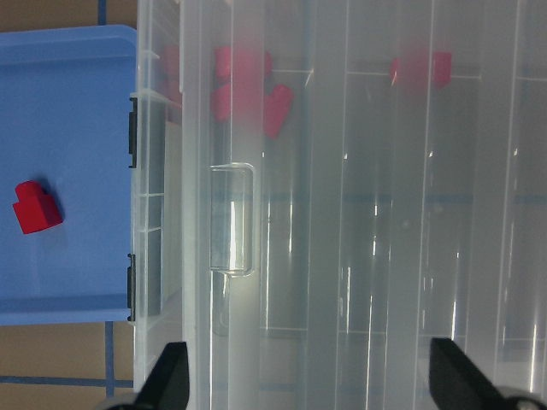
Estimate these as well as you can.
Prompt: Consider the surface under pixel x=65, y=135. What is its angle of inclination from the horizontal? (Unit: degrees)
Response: roughly 0°

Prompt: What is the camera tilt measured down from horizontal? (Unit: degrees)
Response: roughly 85°

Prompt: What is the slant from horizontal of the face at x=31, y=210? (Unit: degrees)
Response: roughly 5°

